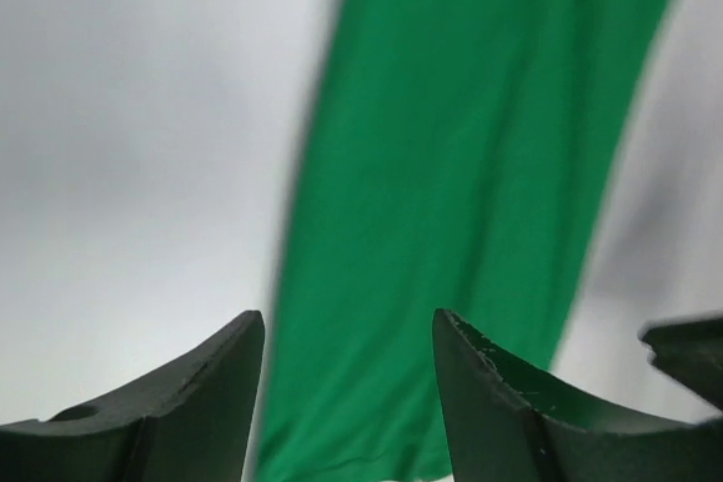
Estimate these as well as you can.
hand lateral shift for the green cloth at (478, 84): 6.7 centimeters to the right
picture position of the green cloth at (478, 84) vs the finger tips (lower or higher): higher
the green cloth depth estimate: 24.4 centimeters
